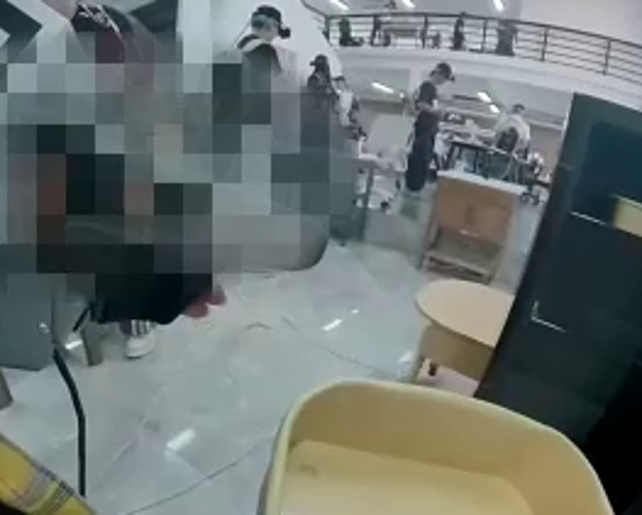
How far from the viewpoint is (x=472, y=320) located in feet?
3.572

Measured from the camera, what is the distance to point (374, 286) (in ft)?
8.050

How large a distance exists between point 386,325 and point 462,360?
0.959 meters

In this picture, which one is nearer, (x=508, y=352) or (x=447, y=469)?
(x=447, y=469)

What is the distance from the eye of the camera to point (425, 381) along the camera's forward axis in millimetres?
1466

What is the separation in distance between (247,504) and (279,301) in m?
1.309

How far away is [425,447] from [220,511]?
2.899 feet

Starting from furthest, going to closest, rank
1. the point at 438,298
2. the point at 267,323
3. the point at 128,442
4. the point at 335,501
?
1. the point at 267,323
2. the point at 438,298
3. the point at 128,442
4. the point at 335,501

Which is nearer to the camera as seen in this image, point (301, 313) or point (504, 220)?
point (301, 313)

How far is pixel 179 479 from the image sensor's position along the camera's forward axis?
0.838 metres

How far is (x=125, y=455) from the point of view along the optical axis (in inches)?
34.46

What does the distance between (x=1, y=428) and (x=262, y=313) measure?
4.239 feet

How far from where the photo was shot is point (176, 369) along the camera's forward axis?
4.328 feet

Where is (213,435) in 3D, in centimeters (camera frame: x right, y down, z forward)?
(-33.3, 55.0, 102.3)

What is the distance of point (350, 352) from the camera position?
1.644 meters

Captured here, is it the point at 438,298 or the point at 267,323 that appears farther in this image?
the point at 267,323

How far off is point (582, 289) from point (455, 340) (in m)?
0.504

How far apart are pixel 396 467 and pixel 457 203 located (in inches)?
107.70

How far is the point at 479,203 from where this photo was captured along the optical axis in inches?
101.12

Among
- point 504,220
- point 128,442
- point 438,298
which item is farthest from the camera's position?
point 504,220

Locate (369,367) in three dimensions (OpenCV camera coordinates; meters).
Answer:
(0.220, 0.470, 1.556)

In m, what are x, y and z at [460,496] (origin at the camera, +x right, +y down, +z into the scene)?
(0.069, 0.108, 0.145)

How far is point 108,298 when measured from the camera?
0.147 m
